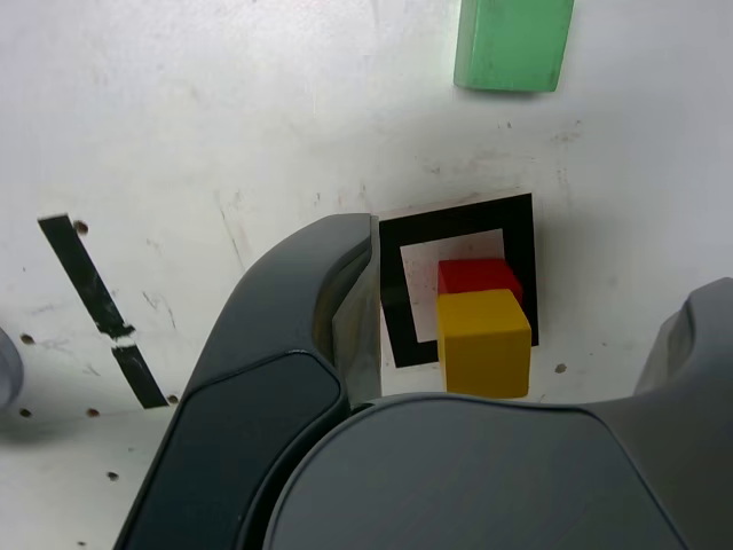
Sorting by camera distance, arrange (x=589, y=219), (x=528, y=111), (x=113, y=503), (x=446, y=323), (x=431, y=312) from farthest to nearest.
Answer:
1. (x=113, y=503)
2. (x=431, y=312)
3. (x=589, y=219)
4. (x=528, y=111)
5. (x=446, y=323)

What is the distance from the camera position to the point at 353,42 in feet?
0.737

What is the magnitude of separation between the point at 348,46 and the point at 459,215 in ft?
0.361

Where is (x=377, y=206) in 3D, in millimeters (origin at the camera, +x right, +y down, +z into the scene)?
(8, -40, 262)

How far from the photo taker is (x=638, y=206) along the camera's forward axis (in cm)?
25.8

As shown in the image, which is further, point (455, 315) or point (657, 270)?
point (657, 270)

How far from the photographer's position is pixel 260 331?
82 millimetres

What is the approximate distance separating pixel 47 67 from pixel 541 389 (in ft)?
1.176

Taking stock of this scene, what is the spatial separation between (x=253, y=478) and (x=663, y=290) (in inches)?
11.84

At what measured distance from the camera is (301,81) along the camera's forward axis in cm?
23.3

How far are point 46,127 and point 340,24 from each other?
6.80 inches

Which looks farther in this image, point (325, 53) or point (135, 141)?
point (135, 141)

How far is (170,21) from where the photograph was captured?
22.2cm

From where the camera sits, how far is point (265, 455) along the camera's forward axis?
63 mm

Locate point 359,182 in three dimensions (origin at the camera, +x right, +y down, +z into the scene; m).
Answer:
(-0.002, -0.053, 0.256)

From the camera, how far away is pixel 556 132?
241mm

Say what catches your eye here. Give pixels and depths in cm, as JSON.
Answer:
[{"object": "yellow cube", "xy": [483, 340], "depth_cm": 20.5}, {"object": "green cube", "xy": [512, 42], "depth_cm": 18.7}]

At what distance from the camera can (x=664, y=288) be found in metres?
0.279
